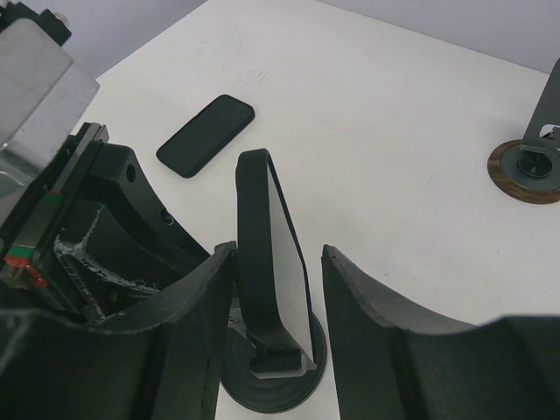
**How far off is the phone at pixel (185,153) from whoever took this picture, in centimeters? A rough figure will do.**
49 centimeters.

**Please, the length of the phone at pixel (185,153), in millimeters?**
151 millimeters.

